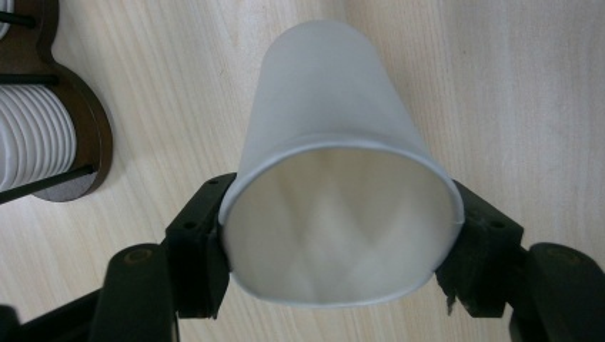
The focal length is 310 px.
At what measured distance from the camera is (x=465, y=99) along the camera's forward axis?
0.174 metres

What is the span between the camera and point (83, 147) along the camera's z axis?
0.221 metres

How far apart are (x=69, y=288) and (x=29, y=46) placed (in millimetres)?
209

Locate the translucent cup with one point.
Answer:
(336, 207)

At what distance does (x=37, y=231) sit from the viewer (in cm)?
27.1

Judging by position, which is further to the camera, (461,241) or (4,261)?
(4,261)

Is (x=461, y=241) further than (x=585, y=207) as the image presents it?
No

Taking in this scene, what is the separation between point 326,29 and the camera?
3.79 inches

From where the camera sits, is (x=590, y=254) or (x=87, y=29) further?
(x=87, y=29)

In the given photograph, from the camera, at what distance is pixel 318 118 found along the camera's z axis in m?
0.062

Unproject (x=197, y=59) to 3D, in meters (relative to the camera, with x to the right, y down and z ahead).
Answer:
(-0.068, -0.072, 0.199)

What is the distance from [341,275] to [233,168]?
0.468ft

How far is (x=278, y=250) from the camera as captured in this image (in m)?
0.089

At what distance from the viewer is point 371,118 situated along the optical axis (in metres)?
0.064

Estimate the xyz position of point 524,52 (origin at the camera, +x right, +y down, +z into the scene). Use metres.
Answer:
(0.117, -0.063, 0.162)

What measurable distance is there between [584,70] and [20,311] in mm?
489

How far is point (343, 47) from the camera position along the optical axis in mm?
88

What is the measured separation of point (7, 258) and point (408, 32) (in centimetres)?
38.9
